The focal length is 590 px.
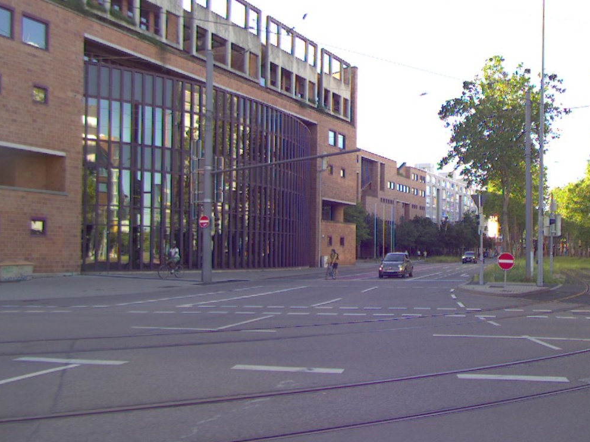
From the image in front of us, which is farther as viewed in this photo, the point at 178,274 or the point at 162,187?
the point at 162,187

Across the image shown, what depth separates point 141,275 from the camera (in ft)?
97.5

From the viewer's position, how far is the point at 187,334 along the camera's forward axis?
913 centimetres

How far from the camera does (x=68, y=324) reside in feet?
34.4

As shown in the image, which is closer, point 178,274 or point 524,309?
point 524,309

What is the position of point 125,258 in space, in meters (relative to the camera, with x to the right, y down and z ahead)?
(-9.72, 2.14, 36.24)

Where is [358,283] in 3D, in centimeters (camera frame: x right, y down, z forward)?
(252, 236, 2263)

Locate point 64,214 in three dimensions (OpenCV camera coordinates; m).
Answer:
(-12.24, -0.31, 33.96)

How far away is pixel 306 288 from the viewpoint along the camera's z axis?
2051cm

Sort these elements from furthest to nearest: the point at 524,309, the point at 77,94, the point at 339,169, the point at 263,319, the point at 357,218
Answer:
the point at 357,218
the point at 339,169
the point at 77,94
the point at 524,309
the point at 263,319

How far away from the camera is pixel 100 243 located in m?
38.1

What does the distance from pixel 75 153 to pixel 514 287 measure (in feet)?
83.1

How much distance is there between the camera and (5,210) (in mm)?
31346

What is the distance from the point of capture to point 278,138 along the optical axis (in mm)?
45216

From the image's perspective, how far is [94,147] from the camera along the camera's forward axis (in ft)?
117

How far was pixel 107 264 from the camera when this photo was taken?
35.7 metres

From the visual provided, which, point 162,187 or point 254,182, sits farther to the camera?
point 254,182

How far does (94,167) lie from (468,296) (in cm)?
2566

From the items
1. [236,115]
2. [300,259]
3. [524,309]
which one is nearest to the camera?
[524,309]

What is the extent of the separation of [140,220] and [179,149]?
497cm

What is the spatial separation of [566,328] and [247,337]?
553 centimetres

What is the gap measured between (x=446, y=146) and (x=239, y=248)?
18.1 metres

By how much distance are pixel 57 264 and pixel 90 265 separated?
6.82 feet
